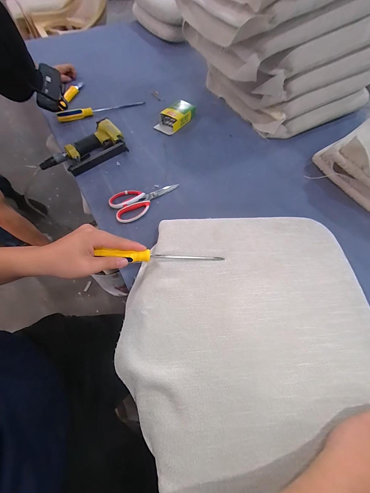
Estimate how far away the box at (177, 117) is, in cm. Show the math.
Edge pixels: (156, 130), (190, 103)
Real size ≈ 14.9 cm
Size in pixels = √((190 - 156)² + (130 - 103)²) = 43 px
Focal length ≈ 210 px
Distance from the camera = focal length × real size / size in pixels = 210 × 14.9 / 43 = 72.8 cm
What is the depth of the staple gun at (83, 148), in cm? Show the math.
Edge pixels: (41, 169), (120, 131)
Real size ≈ 26.1 cm
Size in pixels = √((120 - 41)² + (169 - 131)²) = 88 px
Distance from the camera = focal length × real size / size in pixels = 210 × 26.1 / 88 = 62.3 cm
